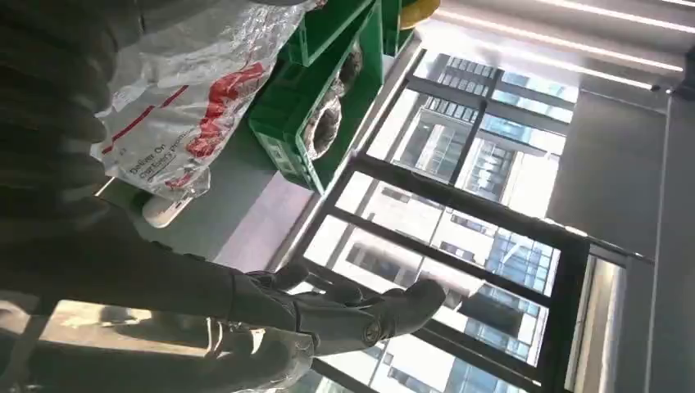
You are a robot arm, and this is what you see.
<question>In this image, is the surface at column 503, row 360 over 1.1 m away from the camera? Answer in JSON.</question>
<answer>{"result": true}</answer>
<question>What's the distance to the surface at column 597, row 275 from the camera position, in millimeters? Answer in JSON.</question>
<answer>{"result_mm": 2526}</answer>
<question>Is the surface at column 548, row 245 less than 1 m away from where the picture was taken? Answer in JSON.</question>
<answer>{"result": false}</answer>
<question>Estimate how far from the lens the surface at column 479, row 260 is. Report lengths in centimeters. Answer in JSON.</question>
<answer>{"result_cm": 284.3}</answer>
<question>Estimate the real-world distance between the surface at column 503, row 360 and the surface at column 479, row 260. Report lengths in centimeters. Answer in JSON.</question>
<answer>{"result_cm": 74.9}</answer>
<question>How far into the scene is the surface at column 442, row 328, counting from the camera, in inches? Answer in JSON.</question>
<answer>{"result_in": 101.6}</answer>
